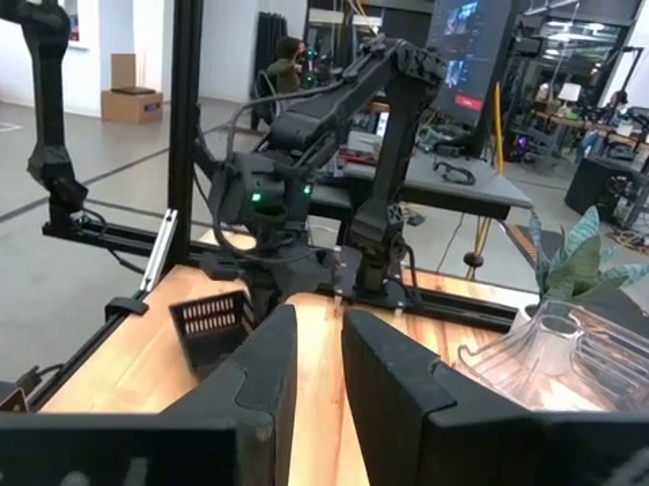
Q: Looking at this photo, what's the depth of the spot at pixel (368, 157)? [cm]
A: 126.5 cm.
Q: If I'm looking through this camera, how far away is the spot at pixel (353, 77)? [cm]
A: 54.9 cm.
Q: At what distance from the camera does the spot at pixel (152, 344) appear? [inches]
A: 23.4 in.
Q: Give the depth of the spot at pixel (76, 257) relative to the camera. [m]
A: 2.394 m.
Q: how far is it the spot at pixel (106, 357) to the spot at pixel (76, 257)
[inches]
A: 85.4 in.
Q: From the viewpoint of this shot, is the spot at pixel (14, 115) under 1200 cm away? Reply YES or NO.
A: YES.
